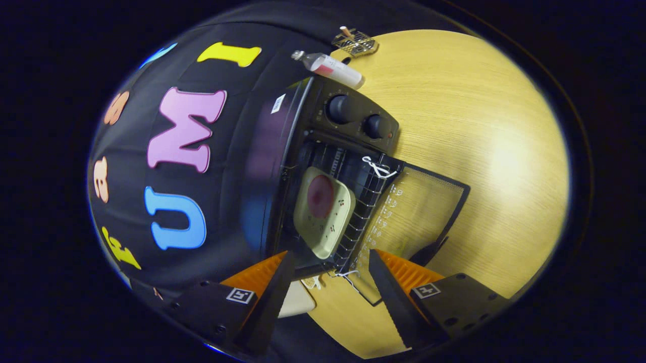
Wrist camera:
Looking at this photo, what's the depth of the black toaster oven @ <353, 118>?
1) 9 centimetres 2) 17 centimetres
2) 17 centimetres
The plastic bottle @ <330, 68> or the point at <457, 199>, which one's closer?
1) the plastic bottle @ <330, 68> 2) the point at <457, 199>
2) the point at <457, 199>
What depth does the camera see the point at <224, 121> at?
1) 50 centimetres 2) 116 centimetres 3) 33 centimetres 4) 77 centimetres
1) 50 centimetres
Which sits in front relative to the camera, the point at <376, 237> or the point at <418, 240>?
1) the point at <418, 240> 2) the point at <376, 237>
1) the point at <418, 240>
Can you see whether the pale square plate @ <325, 212> or the point at <272, 178> is farther from the camera?
1) the point at <272, 178> 2) the pale square plate @ <325, 212>
2) the pale square plate @ <325, 212>
How far is it from the plastic bottle @ <330, 68> over to the pale square plate @ <325, 212>?
1) 35 centimetres 2) 74 centimetres 3) 17 centimetres
1) 35 centimetres
how far is the point at <418, 240> from the black toaster oven @ <353, 118> in real life
1) 13 centimetres 2) 23 centimetres
2) 23 centimetres
